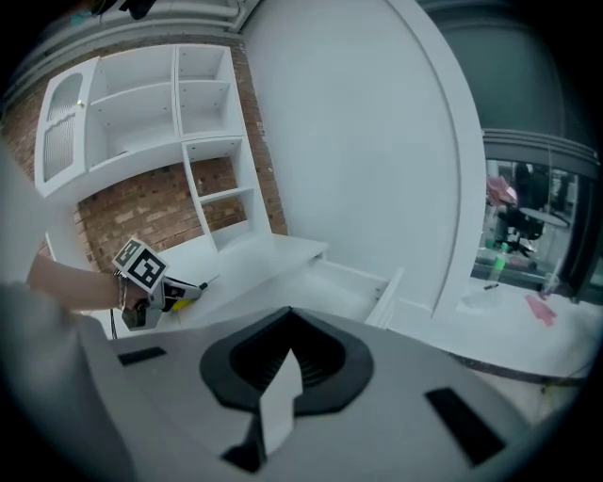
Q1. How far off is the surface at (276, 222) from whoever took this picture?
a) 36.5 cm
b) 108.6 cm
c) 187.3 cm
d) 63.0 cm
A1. b

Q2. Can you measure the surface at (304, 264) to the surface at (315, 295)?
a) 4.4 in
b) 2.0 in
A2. a

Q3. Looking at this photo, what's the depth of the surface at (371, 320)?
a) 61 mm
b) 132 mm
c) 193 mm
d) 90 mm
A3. c

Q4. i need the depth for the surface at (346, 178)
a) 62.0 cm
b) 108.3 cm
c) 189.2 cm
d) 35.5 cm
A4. a

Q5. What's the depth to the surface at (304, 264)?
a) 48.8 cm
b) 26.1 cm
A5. a

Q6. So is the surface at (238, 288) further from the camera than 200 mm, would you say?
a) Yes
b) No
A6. a

